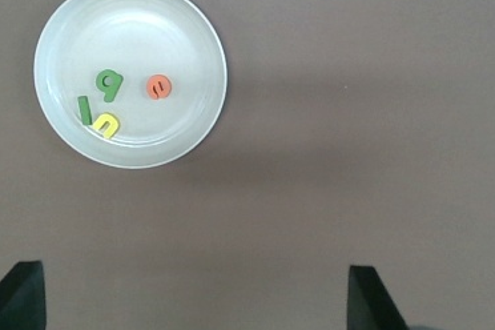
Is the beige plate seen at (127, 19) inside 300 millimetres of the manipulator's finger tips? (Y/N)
N
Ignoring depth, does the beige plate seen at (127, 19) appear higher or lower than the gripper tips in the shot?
higher
